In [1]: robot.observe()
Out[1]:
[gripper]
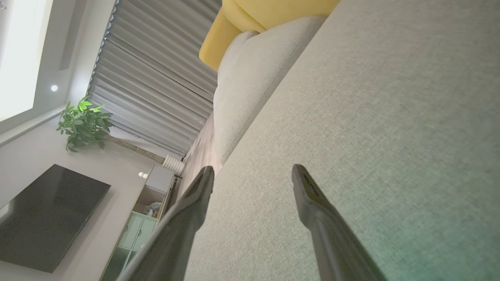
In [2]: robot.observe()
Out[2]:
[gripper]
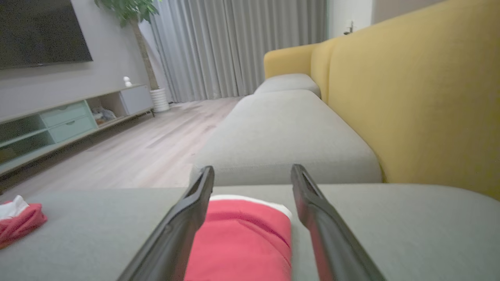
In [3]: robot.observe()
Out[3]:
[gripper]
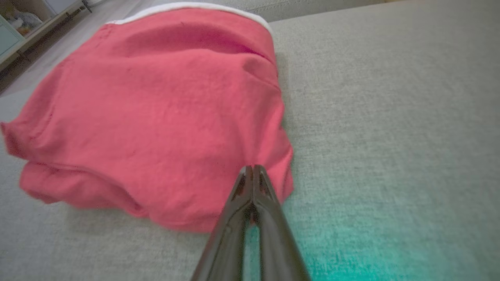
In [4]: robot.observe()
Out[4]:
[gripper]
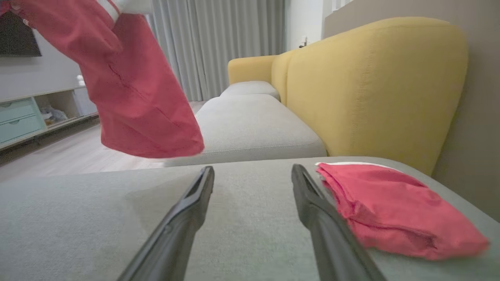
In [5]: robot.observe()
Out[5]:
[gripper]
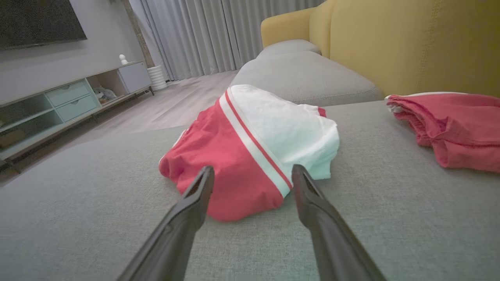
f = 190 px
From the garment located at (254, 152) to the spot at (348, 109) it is 0.29 m.
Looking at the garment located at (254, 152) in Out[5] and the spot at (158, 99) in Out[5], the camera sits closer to the garment located at (254, 152) in Out[5].
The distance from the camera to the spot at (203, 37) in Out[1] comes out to 3.10 m.
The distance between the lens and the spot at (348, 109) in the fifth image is 0.38 m.
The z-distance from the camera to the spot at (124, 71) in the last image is 2.37 m.
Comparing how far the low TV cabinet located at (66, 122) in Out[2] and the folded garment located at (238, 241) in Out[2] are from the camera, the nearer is the folded garment.
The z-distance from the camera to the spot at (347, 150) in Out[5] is 0.25 m.
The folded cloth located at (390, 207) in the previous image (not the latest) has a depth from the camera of 0.23 m.
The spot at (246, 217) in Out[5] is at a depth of 0.19 m.
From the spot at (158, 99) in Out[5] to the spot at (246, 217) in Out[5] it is 2.79 m.
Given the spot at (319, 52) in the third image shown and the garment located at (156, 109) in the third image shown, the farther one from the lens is the spot at (319, 52) in the third image shown.
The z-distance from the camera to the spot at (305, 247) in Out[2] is 0.24 m.
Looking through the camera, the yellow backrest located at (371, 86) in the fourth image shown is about 0.49 m away.
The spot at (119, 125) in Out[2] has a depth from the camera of 2.72 m.
